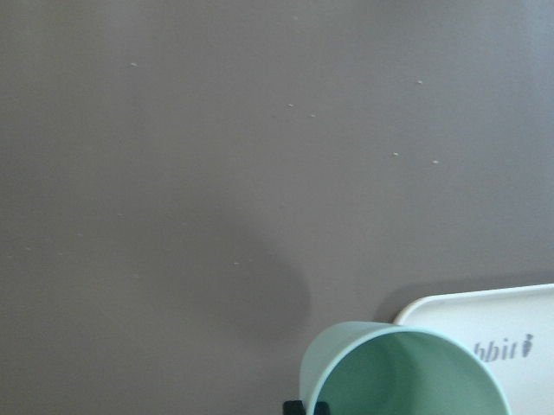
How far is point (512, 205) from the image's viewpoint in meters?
0.30

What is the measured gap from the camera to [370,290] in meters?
0.28

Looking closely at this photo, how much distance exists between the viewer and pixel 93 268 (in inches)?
9.95

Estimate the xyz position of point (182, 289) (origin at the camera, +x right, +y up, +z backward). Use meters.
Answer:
(-0.061, -0.051, -0.260)

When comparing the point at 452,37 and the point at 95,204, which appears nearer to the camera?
the point at 95,204

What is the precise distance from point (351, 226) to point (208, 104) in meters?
0.13

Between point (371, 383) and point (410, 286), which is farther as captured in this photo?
point (410, 286)

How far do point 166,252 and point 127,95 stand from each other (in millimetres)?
106

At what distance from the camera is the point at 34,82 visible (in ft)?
0.84

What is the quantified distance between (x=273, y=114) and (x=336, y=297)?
0.438 feet

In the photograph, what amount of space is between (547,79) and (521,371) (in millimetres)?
225

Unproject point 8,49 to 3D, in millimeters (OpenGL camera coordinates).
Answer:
(-172, 103, -256)

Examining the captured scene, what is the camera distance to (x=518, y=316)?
29.4 centimetres

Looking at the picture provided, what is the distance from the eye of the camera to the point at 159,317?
0.841 feet

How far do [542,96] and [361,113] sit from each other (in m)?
0.15

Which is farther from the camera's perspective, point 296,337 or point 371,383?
point 296,337

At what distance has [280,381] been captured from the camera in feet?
0.87

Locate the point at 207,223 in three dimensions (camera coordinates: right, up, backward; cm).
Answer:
(-4.6, -0.9, -26.6)

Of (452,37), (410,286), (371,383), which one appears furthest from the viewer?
(452,37)

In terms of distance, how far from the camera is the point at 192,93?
0.27 meters

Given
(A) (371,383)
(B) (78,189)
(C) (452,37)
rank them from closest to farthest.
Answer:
(A) (371,383) → (B) (78,189) → (C) (452,37)

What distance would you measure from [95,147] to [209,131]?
0.240 feet

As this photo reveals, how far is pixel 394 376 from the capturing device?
23.1 cm
